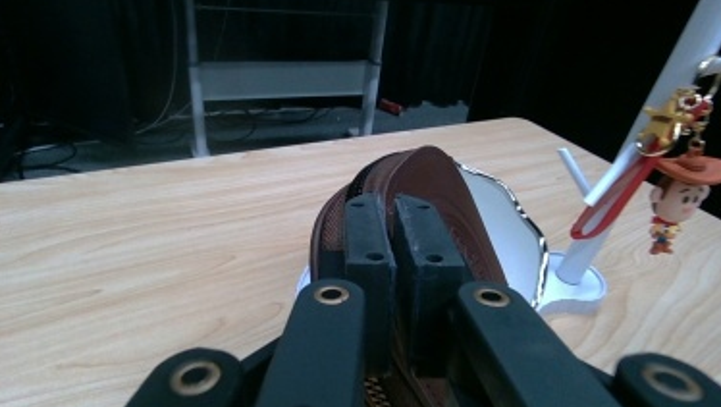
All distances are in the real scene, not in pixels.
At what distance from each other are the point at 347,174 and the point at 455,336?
40.4 centimetres

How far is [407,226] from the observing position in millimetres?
93

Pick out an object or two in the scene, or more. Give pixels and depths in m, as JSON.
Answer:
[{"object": "red-strapped keychain", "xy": [677, 182], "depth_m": 0.272}]

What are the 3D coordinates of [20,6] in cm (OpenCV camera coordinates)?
(-113.6, -65.7, 135.1)

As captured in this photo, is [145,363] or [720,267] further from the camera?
[720,267]

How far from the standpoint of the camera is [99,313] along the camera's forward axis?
276 millimetres

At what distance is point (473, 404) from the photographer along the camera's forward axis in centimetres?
6.8

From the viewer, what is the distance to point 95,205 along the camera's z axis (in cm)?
37.2

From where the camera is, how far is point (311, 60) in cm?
174.6

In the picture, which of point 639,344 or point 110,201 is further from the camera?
point 110,201

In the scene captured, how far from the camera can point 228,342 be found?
27.2 cm

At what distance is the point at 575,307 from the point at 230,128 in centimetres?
183.7

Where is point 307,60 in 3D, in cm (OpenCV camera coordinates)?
(-22.2, -59.4, 174.0)

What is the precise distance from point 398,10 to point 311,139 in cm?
73.3

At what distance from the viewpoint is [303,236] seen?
14.72 inches

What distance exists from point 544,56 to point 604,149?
357 mm

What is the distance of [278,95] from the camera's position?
5.724ft

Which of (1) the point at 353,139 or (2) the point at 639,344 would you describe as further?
(1) the point at 353,139
